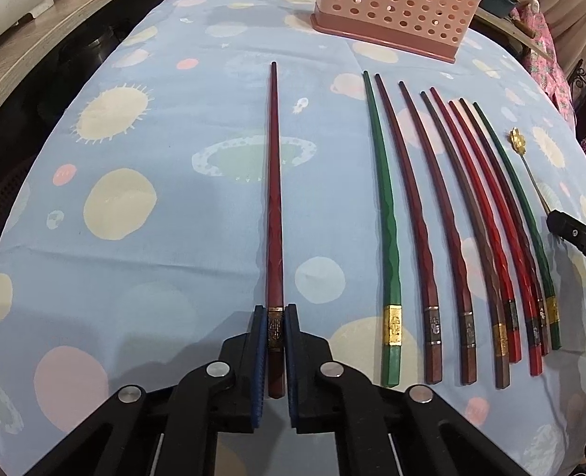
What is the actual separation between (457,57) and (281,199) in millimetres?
349

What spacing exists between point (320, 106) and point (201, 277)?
146mm

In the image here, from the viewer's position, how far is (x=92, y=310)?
0.117 m

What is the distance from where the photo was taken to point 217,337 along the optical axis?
0.401 feet

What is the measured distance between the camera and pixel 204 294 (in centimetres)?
13.0

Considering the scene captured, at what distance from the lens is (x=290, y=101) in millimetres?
194

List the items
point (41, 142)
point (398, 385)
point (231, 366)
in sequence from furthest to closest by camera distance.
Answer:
point (41, 142)
point (398, 385)
point (231, 366)

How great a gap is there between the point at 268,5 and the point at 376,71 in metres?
0.191

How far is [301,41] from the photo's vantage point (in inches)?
9.49

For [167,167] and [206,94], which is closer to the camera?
[167,167]

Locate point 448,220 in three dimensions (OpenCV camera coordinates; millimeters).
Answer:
(97, -11, 162)

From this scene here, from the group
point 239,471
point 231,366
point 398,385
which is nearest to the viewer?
point 231,366

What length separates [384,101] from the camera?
0.206 metres

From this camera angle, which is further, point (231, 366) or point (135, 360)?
point (135, 360)

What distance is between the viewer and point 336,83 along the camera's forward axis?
0.211m

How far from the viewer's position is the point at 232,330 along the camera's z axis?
0.409 ft

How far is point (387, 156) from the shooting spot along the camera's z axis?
0.593ft

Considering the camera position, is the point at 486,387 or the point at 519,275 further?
the point at 519,275

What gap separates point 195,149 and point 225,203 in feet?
0.148

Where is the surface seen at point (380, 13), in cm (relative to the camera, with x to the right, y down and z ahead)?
(9.8, -23.9, 23.1)

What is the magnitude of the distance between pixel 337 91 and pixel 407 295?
0.529 feet

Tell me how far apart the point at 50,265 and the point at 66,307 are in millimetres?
30

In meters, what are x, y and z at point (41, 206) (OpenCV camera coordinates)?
(-0.165, -0.021, 0.136)
